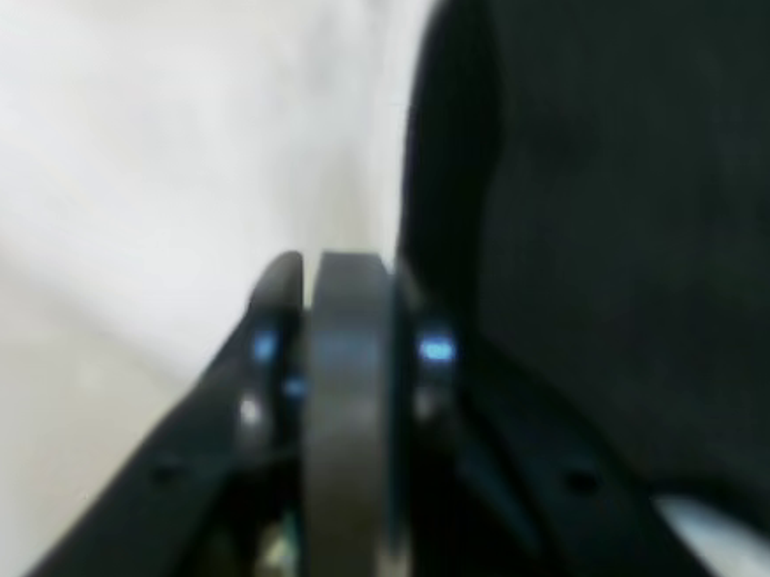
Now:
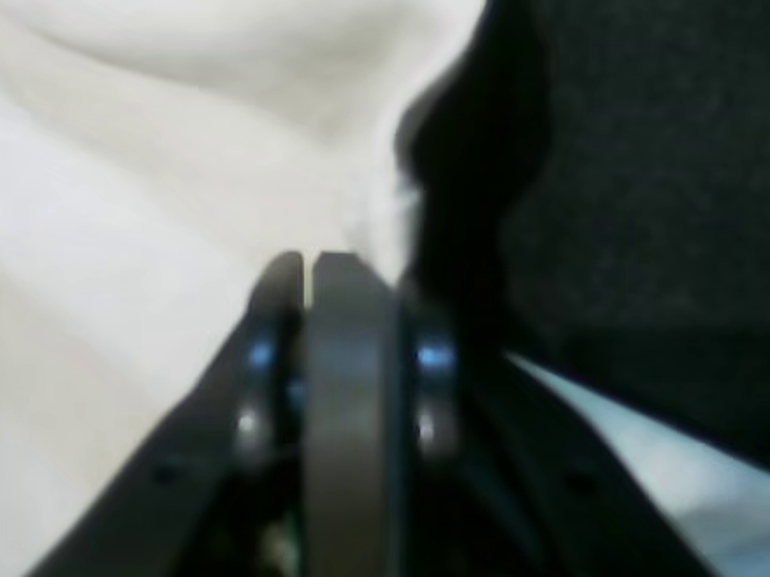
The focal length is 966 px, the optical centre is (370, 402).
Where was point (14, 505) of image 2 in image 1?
out of view
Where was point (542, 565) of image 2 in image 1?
on the gripper
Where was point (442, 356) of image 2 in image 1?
on the gripper
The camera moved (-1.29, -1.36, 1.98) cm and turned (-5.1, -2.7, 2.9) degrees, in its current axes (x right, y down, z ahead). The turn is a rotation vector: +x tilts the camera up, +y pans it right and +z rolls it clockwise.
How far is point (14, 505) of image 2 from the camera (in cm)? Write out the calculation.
In image 1: out of view, so can't triangulate
Depth ≈ 17.6 cm
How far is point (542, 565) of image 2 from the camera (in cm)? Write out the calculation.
In image 1: it moves with the camera, so can't triangulate
Depth ≈ 7.6 cm
